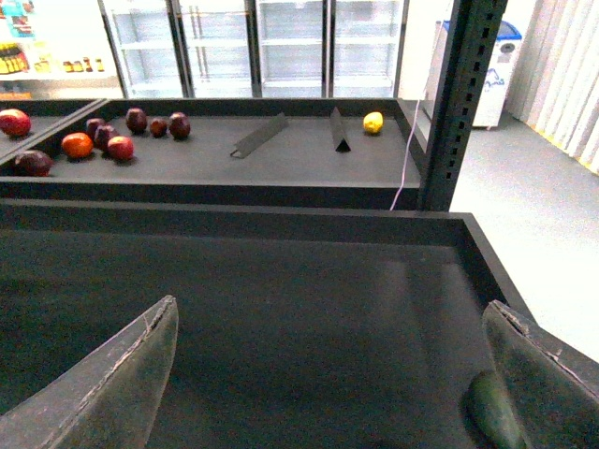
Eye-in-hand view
Prompt: Pixel column 360, row 267: less than 34 cm from camera? True or false?
Response: false

Prompt: Pixel column 370, row 200 vs pixel column 42, row 169, which is nearer the lens?
Response: Pixel column 370, row 200, by the look of it.

Prompt: Tell me how far it is between pixel column 370, row 200 and pixel column 427, row 318. (Unit: cm)
Response: About 32.8 cm apart.

Prompt: What's the range from the camera to pixel column 553, row 424 in cm?
Response: Somewhere near 7.7 cm.

Prompt: What's the camera's distance to pixel column 427, row 318 in cm?
Response: Depth: 61.2 cm.

Prompt: does pixel column 379, row 259 sit further than 200 cm away from the lens
True or false?
Response: false

Prompt: Checking: how far is pixel column 413, row 399 from my camera right now in cm?
Response: Its depth is about 49.2 cm.

